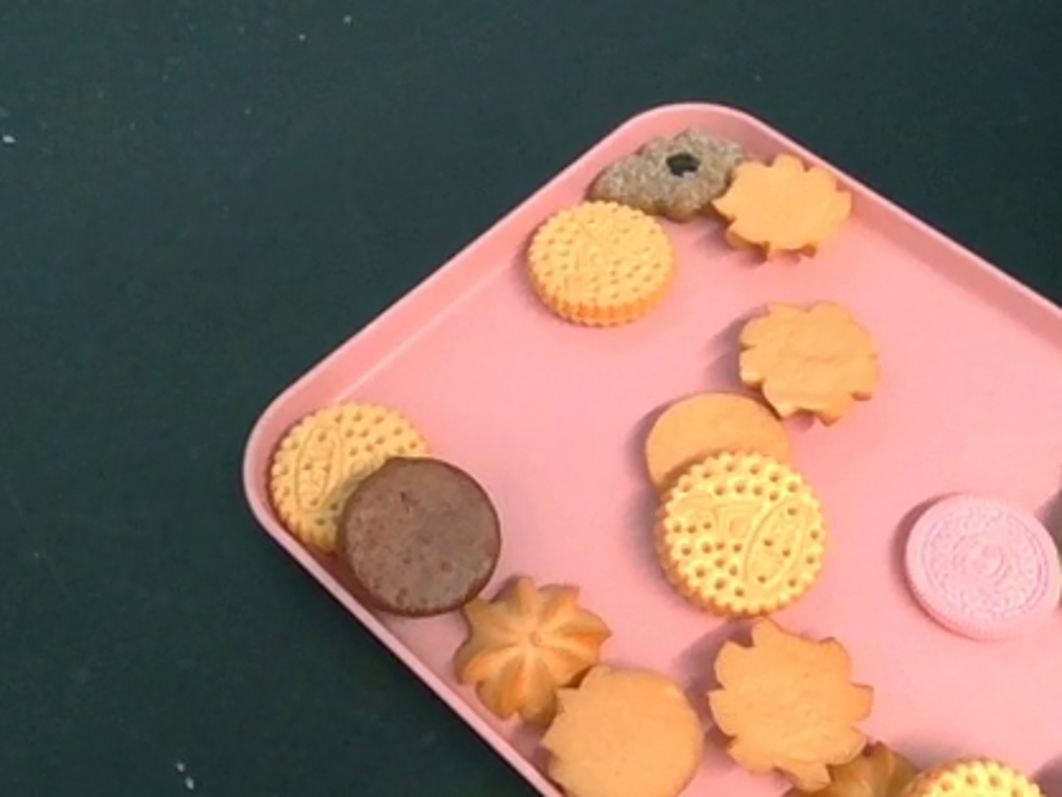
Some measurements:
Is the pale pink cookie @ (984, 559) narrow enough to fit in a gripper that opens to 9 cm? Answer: yes
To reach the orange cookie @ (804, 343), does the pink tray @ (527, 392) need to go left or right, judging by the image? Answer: right
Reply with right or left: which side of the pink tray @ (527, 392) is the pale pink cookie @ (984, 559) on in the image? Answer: right
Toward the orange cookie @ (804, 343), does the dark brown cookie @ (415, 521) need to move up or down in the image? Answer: up
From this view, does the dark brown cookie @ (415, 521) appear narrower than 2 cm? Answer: no
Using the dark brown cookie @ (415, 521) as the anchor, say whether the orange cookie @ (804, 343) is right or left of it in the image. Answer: right
